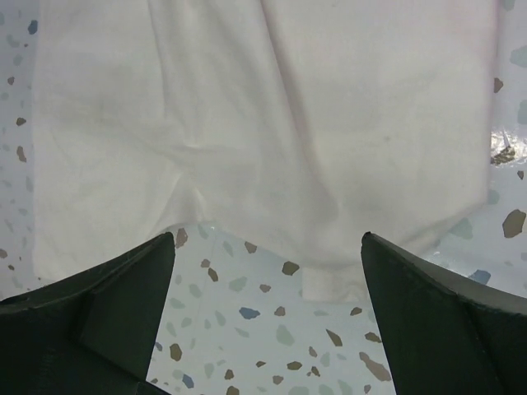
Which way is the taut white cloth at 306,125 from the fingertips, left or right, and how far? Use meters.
About 0.030 m right.

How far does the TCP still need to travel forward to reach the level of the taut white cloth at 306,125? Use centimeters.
12.9 cm.

